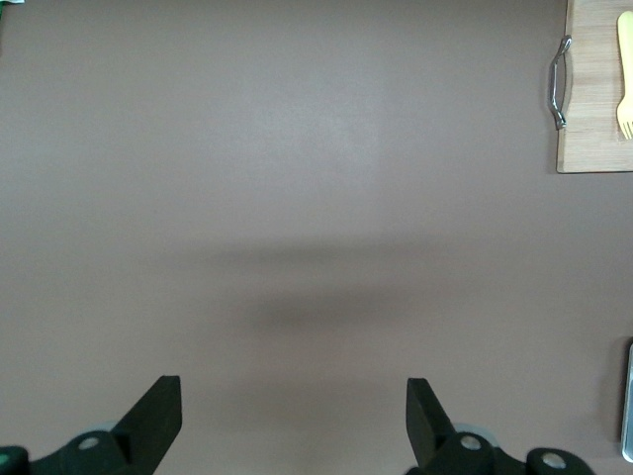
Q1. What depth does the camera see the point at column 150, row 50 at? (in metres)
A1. 0.508

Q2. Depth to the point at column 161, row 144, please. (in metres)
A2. 0.528

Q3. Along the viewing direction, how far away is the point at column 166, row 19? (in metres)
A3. 0.502

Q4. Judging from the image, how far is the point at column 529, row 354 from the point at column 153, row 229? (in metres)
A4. 0.591

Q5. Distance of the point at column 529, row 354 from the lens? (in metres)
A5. 0.581

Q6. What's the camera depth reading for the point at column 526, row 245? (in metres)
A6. 0.554

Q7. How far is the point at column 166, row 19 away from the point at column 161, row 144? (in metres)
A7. 0.163

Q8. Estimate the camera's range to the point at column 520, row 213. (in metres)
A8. 0.546

